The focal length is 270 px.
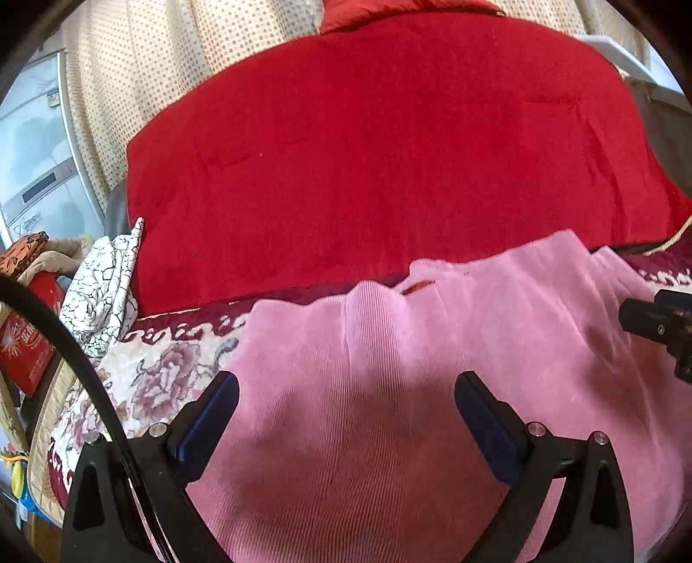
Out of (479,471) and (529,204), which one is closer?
(479,471)

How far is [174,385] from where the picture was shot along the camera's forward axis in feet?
0.878

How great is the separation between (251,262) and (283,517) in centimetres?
36.8

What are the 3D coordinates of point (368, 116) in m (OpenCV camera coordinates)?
(0.036, -0.284, 0.345)

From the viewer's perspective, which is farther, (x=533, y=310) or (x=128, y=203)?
(x=128, y=203)

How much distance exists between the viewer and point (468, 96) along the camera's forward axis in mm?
299

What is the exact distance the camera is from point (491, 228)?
317 mm

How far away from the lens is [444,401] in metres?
0.150

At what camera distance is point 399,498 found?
0.354 ft

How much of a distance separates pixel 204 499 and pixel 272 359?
0.122 metres

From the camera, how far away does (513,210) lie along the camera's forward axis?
304mm

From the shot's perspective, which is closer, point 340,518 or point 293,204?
point 340,518

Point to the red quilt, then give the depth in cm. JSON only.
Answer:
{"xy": [368, 165], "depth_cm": 35.6}

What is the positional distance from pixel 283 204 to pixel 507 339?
357 mm

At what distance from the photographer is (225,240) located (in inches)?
16.30

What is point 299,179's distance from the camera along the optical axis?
0.380m

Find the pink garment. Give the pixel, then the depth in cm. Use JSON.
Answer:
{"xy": [389, 390], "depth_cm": 16.9}

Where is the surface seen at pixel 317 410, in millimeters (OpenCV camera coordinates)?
(-19, 77, 169)

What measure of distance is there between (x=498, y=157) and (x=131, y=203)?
0.810 metres

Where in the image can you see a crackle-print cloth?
[104,295]
